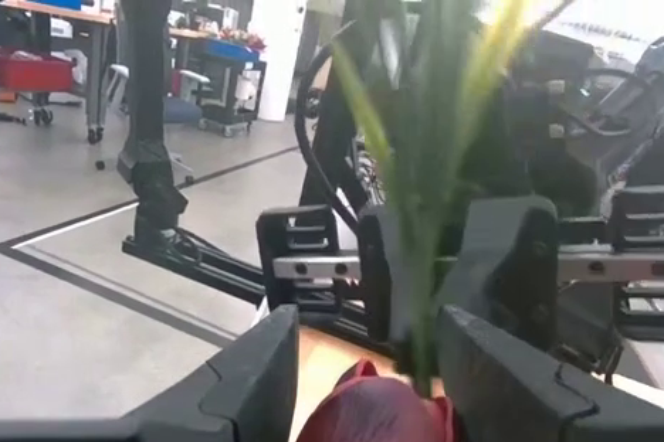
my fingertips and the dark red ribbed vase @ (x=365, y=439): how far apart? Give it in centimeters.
The dark red ribbed vase @ (x=365, y=439) sits 2.8 centimeters from the gripper's fingertips.
